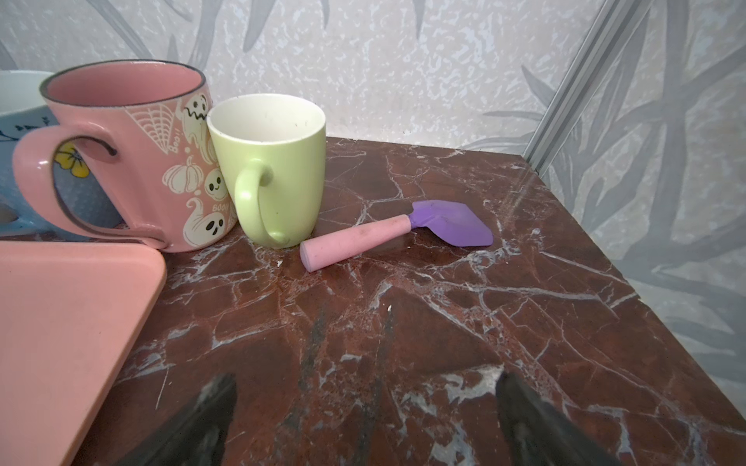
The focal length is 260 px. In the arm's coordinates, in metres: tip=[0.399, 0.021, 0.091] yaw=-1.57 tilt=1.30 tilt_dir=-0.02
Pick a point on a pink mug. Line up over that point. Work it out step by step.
Pink mug: pixel (130, 109)
Spot straight below the gripper: (346, 444)
Gap right in the picture ≈ -0.132 m
Gap up in the picture ≈ 0.117 m
Picture right, in the arm's axes = (cos(yaw), sin(yaw)) = (cos(-1.57), sin(-1.57)) = (0.001, -1.000)
Picture up, in the arm's axes = (-sin(yaw), cos(yaw)) = (1.000, 0.001)
Move = gap right × picture right + gap up × picture up = -0.132 × (0.001, -1.000) + 0.117 × (1.000, 0.001) = (0.117, 0.132) m
Goal = tip + move = (0.399, 0.021) + (0.117, 0.132) = (0.516, 0.153) m
Distance to move = √(0.117² + 0.132²) = 0.176 m
Lined up to begin with (within 0.02 m)? 0.176 ≥ 0.02, so no
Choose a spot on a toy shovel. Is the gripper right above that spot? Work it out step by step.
Toy shovel: pixel (452, 220)
Spot straight below the gripper: (346, 444)
Gap right in the picture ≈ 0.095 m
Gap up in the picture ≈ 0.162 m
Picture right, in the arm's axes = (cos(yaw), sin(yaw)) = (cos(-1.57), sin(-1.57)) = (0.001, -1.000)
Picture up, in the arm's axes = (-sin(yaw), cos(yaw)) = (1.000, 0.001)
Move = gap right × picture right + gap up × picture up = 0.095 × (0.001, -1.000) + 0.162 × (1.000, 0.001) = (0.162, -0.095) m
Goal = tip + move = (0.399, 0.021) + (0.162, -0.095) = (0.561, -0.074) m
Distance to move = √(0.162² + (-0.095)²) = 0.188 m
Lined up (within 0.02 m)? 0.188 ≥ 0.02, so no
